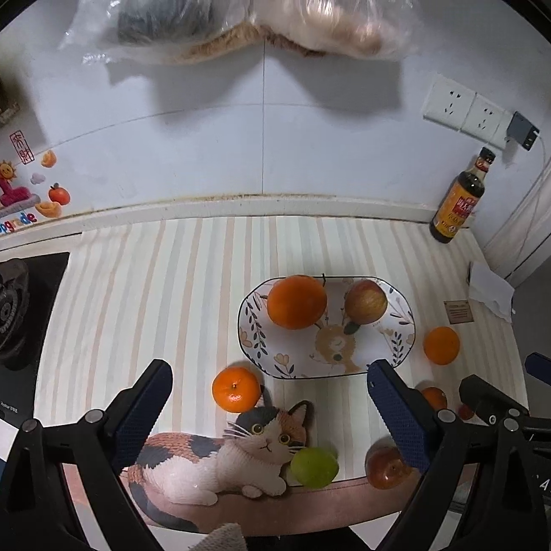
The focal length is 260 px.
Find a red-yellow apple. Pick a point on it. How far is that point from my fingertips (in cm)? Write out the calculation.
Where the fingertips would meet: pixel (268, 355), depth: about 13.1 cm
Red-yellow apple: pixel (366, 302), depth: about 34.6 cm
Ahead = object depth - fingertip depth = 34.6 - 13.1 = 21.5 cm
Right of the fingertips: about 13.7 cm
Down from the fingertips: about -1.5 cm
Total distance = sqrt(ahead^2 + right^2 + down^2) = sqrt(21.5^2 + 13.7^2 + (-1.5)^2) = 25.5 cm
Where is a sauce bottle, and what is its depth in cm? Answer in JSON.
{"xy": [459, 199], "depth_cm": 39.5}
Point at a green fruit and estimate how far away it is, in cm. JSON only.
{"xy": [314, 467], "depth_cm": 25.5}
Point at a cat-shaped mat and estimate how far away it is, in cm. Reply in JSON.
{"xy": [224, 458], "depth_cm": 29.7}
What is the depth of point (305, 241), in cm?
48.0
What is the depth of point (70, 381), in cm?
32.9
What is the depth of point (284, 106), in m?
0.319
